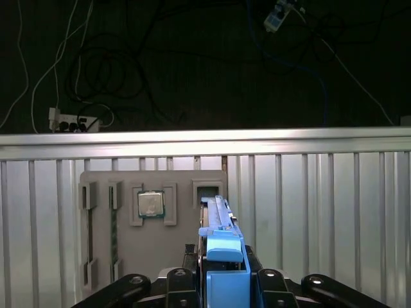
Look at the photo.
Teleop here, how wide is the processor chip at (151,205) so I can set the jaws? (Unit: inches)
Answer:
1.4 inches
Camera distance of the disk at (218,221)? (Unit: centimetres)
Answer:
16.9 centimetres
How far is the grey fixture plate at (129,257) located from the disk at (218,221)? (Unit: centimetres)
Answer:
24.4 centimetres
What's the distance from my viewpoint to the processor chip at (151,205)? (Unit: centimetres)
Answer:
34.8 centimetres
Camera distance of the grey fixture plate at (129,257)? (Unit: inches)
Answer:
14.1 inches
